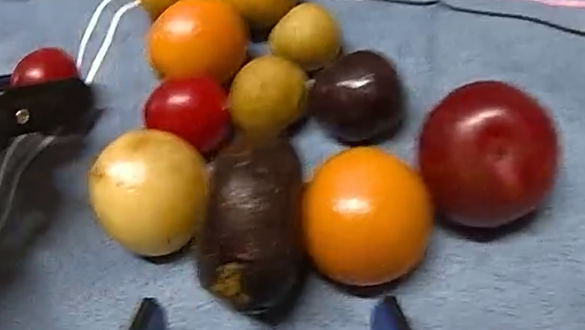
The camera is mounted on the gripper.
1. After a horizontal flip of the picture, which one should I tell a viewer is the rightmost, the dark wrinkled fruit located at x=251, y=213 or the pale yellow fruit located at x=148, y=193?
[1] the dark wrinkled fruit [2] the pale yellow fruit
2
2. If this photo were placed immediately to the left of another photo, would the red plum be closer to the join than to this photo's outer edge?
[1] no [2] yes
2
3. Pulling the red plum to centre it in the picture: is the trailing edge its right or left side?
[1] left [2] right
2
